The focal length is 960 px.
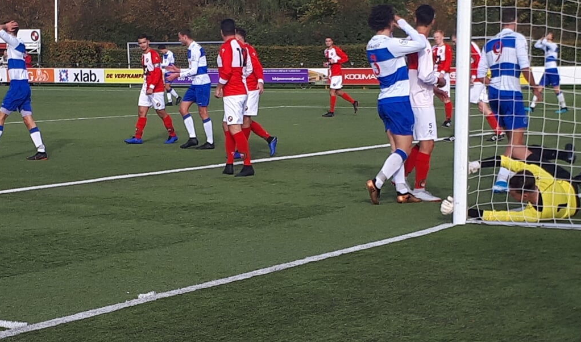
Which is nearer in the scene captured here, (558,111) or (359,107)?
(558,111)

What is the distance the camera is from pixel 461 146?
343 inches

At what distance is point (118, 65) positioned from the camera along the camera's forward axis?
162 feet

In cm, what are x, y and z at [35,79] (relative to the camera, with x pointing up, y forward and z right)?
(436, 4532, -1218)

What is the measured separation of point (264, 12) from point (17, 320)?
50623 mm

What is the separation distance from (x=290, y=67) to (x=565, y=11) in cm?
3430

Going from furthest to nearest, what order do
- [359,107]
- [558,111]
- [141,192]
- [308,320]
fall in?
[359,107] > [558,111] > [141,192] > [308,320]

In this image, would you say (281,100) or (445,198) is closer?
(445,198)

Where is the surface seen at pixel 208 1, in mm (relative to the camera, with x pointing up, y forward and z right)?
(10586, 59291, -5124)

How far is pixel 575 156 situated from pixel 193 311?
699cm

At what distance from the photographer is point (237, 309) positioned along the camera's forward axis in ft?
19.5

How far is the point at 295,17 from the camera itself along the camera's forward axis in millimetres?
56392

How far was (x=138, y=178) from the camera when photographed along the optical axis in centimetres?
1225

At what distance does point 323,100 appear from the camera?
3091 cm

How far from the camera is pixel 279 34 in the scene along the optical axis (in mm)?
47567

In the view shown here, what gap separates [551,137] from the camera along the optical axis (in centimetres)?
1529

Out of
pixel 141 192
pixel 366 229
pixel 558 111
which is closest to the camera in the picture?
pixel 366 229

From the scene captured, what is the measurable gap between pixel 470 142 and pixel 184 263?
411 inches

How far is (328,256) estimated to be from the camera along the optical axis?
24.5 ft

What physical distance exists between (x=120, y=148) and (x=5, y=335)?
35.4 ft

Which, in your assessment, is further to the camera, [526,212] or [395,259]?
[526,212]

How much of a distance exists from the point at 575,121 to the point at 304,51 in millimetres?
34496

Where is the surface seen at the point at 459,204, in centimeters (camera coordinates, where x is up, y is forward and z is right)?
(-31, 883, 155)
